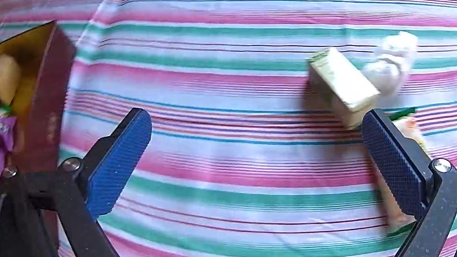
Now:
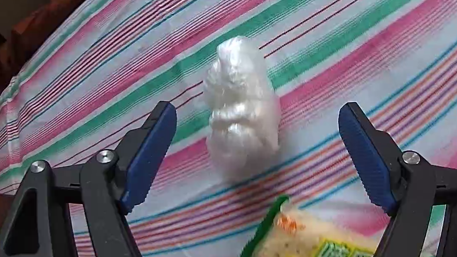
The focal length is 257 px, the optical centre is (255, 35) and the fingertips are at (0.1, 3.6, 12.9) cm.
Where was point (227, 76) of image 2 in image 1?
[405, 46]
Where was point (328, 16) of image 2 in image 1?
[435, 50]
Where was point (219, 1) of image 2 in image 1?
[382, 12]
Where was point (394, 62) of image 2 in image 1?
out of view
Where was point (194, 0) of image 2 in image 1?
[365, 2]
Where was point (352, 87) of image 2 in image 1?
[437, 88]
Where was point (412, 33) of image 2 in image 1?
out of view
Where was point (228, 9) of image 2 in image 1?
[386, 18]
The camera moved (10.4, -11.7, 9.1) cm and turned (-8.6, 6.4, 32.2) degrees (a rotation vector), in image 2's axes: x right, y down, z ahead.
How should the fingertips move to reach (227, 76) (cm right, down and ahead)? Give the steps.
Same point in image 1: (405, 46)
Lens distortion: too large to triangulate
Depth by eye: about 13.9 cm
Right of the camera = (x - centre x) * depth / focal length = (227 - 255) * 13.9 / 257 = -1.5 cm
Down from the camera = (y - centre y) * depth / focal length = (76 - 35) * 13.9 / 257 = 2.2 cm
From the fingertips = (right, down, depth) - fingertips = (-1.5, 2.2, 13.9) - (0.1, 3.6, 12.9) = (-1.6, -1.4, 1.0) cm
Between the fingers? maybe
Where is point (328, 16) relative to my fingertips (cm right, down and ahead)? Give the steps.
Same point in image 1: (435, 50)
Lens distortion: too large to triangulate
Depth by eye: about 17.6 cm
Right of the camera = (x - centre x) * depth / focal length = (328 - 255) * 17.6 / 257 = 5.0 cm
Down from the camera = (y - centre y) * depth / focal length = (16 - 35) * 17.6 / 257 = -1.3 cm
From the fingertips = (right, down, depth) - fingertips = (5.0, -1.3, 17.6) - (0.1, 3.6, 12.9) = (4.9, -4.9, 4.7) cm
Between the fingers? no
